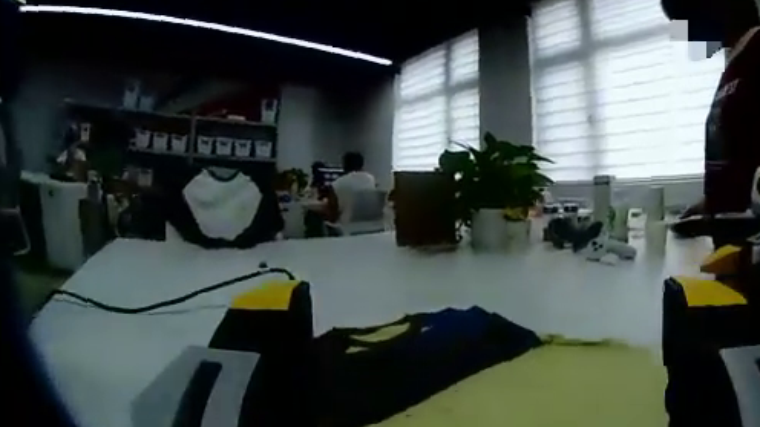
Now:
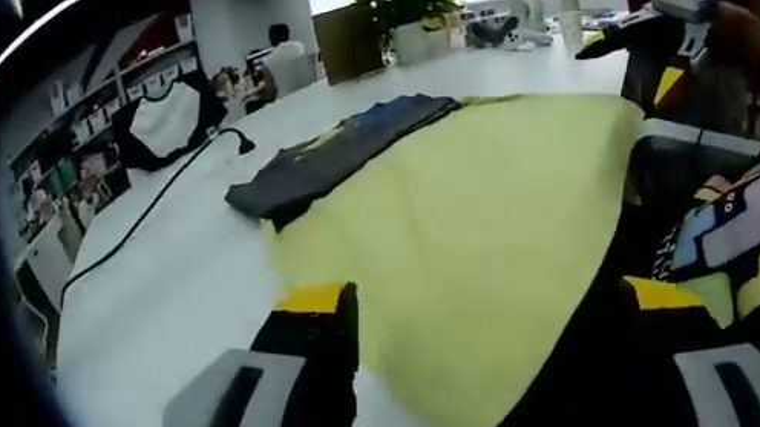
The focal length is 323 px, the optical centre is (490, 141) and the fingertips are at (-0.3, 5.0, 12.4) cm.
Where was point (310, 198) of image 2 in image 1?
[362, 418]
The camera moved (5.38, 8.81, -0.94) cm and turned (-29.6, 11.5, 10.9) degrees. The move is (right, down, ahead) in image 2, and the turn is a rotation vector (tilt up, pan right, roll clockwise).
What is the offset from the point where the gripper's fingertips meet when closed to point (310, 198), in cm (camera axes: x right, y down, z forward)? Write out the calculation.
Match in image 1: (362, 418)
Lens distortion: too large to triangulate
Estimated depth ~ 26.4 cm
Right of the camera ~ -16.8 cm
Down from the camera ~ 5.3 cm
From the fingertips = (right, down, depth) - fingertips = (-16.8, 5.3, 26.4) - (-0.3, 5.0, 12.4) = (-16.5, 0.3, 14.0) cm
If I closed now, would that point be between the fingertips? no
